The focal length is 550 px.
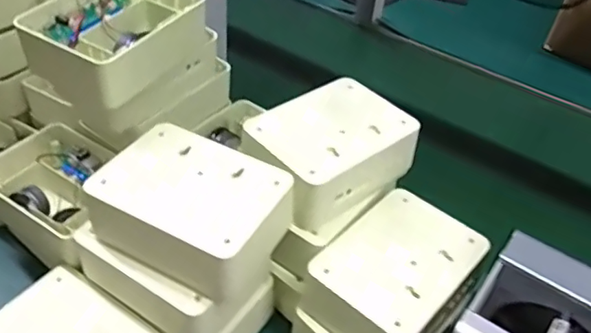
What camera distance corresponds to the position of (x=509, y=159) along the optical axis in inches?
29.30

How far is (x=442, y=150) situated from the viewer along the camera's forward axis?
77.1 centimetres

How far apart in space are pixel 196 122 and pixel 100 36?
0.15 metres

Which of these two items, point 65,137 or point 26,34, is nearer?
point 26,34

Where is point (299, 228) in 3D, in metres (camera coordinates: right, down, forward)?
(0.004, 0.053, 0.476)

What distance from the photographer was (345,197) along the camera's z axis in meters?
0.48

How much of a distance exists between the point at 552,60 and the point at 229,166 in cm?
86.1

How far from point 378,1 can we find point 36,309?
2.519 feet

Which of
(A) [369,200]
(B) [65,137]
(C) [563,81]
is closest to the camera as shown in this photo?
(A) [369,200]

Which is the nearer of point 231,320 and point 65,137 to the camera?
point 231,320

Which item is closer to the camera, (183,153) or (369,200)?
(183,153)

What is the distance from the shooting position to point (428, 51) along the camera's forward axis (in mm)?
964

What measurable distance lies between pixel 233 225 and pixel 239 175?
0.05 metres

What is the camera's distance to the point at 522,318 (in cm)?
45.4

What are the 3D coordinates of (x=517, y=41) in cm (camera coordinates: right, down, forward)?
(44.3, -24.9, 109.5)

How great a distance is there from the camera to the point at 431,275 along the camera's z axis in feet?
1.48

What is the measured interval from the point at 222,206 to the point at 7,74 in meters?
0.38

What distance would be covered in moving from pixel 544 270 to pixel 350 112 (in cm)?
21.0

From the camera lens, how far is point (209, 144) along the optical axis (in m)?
0.47

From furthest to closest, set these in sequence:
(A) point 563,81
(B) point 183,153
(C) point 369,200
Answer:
(A) point 563,81, (C) point 369,200, (B) point 183,153

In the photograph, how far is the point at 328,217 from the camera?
0.48 meters

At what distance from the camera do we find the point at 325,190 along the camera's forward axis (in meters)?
0.46

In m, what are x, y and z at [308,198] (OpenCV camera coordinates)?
(0.011, 0.026, 0.452)
